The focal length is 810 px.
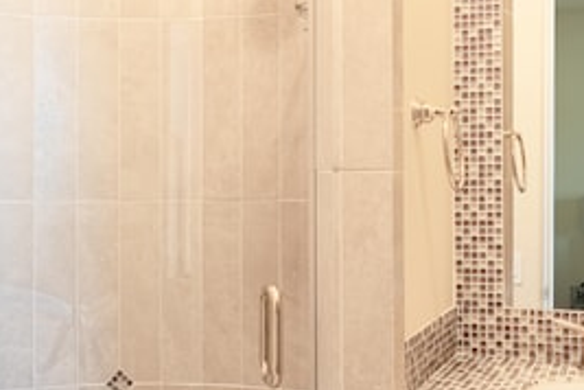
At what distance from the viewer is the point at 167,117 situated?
77.4 inches

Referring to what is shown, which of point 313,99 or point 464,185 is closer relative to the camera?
point 313,99

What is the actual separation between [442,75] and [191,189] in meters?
0.66

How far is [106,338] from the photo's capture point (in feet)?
6.46

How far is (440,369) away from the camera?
1.76 metres

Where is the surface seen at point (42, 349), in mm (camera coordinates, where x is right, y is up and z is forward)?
(-586, -361, 1904)

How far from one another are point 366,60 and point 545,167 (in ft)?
2.47

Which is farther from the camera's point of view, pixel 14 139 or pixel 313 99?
pixel 14 139

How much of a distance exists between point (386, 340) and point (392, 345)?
16mm

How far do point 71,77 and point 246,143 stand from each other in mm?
454

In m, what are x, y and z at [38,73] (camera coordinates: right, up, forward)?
(-0.60, 0.29, 1.88)

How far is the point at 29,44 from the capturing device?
1853mm

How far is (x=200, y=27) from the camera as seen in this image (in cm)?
196

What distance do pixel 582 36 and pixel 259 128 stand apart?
30.9 inches

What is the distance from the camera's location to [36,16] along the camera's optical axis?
1.86 metres

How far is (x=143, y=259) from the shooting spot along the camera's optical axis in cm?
198

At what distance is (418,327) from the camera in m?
1.60

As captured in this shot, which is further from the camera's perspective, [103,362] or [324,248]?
[103,362]

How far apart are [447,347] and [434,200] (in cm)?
35

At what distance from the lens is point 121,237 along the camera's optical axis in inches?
77.3

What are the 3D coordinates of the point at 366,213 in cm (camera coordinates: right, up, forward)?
(12, -3, 136)
